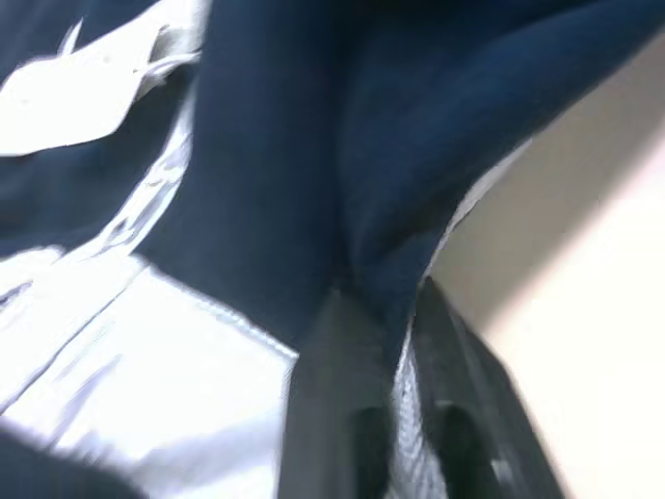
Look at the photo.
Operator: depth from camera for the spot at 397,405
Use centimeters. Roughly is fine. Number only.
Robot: 7
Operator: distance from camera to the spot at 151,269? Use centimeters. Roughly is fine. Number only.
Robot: 12
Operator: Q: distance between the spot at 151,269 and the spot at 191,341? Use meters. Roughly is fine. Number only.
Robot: 0.03
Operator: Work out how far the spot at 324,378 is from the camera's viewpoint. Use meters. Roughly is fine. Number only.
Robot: 0.06
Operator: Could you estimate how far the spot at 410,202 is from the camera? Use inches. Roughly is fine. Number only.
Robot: 3
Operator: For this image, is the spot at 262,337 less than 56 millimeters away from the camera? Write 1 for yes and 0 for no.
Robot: 0
